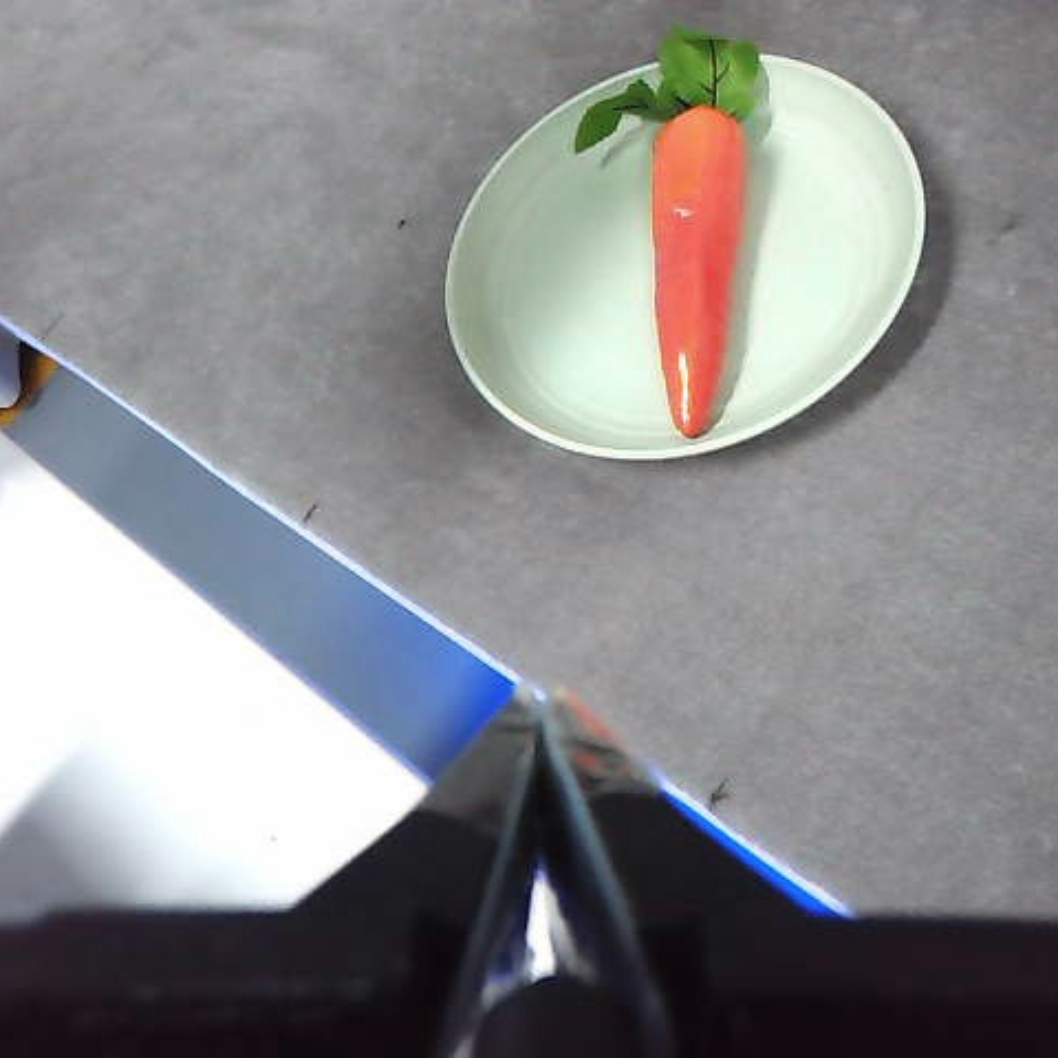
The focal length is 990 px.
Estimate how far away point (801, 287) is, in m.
0.41
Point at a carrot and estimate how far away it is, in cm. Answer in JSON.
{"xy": [713, 87], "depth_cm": 42.7}
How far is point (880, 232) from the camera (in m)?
0.40
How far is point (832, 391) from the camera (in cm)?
38.9
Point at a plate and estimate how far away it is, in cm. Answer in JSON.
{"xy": [552, 325], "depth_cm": 44.4}
